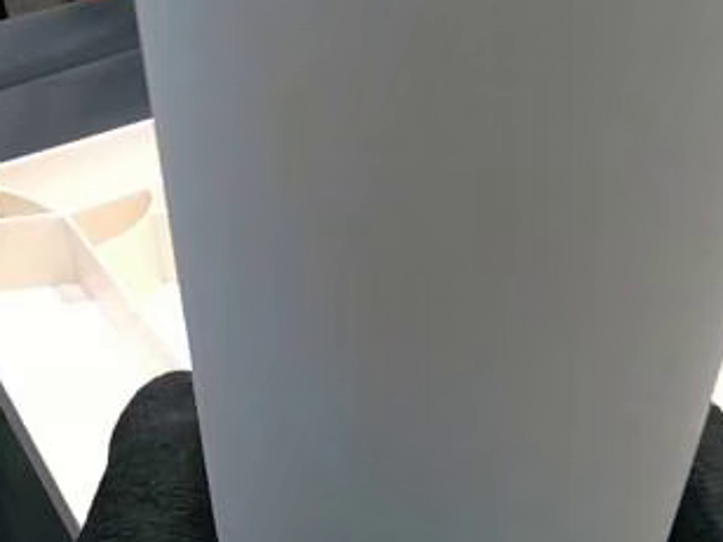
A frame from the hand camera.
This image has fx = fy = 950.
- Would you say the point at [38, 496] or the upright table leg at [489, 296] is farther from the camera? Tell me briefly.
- The point at [38, 496] sits farther back.
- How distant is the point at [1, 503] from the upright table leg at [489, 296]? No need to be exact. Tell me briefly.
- Looks like 249 millimetres.
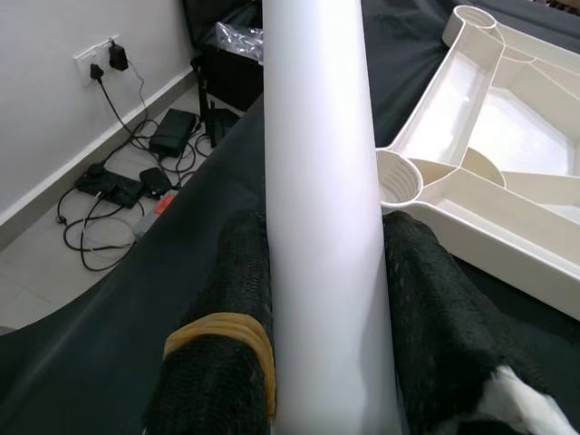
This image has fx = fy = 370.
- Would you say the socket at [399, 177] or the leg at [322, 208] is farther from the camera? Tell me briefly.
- The socket sits farther back.
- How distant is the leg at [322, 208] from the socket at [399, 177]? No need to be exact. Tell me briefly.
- Looks like 184 millimetres.
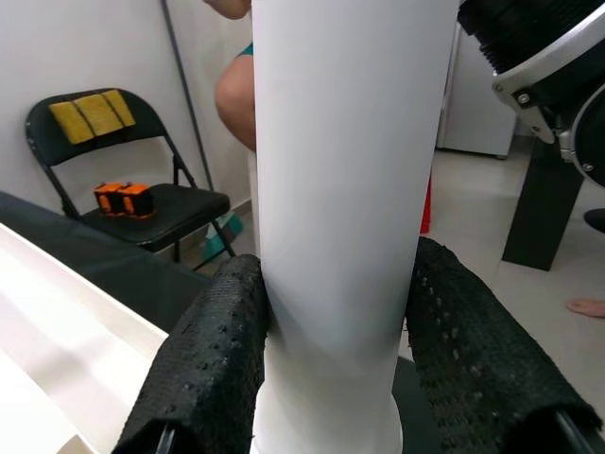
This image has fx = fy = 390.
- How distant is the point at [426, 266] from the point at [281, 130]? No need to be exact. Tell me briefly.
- Looks like 41 millimetres.
